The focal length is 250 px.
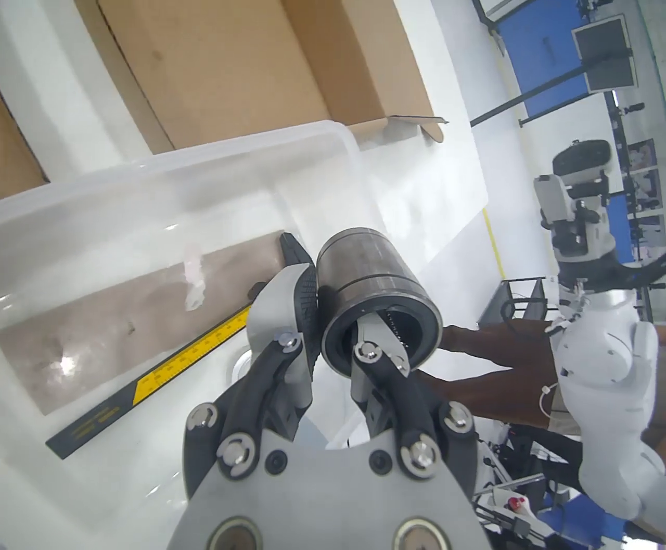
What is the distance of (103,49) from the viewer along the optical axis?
6.35 inches

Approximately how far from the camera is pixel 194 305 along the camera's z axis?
199 millimetres

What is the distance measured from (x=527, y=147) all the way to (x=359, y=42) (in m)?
4.322

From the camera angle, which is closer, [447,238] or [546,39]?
[447,238]

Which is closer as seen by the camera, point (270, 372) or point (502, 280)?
point (270, 372)

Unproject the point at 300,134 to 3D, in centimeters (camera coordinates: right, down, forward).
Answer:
(-1.7, -9.6, 15.5)

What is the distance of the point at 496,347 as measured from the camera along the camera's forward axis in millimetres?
1007

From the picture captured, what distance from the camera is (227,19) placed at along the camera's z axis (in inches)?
8.57

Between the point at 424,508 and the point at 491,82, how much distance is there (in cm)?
414.2

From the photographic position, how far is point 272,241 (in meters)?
0.244

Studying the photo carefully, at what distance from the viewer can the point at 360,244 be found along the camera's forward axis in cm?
13.7

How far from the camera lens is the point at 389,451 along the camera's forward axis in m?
0.061

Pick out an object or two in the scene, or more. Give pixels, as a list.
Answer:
- clear bin (156, 171)

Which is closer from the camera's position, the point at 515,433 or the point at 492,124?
the point at 515,433

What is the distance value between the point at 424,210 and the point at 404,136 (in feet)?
0.395

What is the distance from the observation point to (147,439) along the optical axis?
0.576 ft

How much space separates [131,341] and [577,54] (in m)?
4.550

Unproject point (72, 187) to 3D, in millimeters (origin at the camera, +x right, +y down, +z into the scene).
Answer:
(-99, -38, 90)
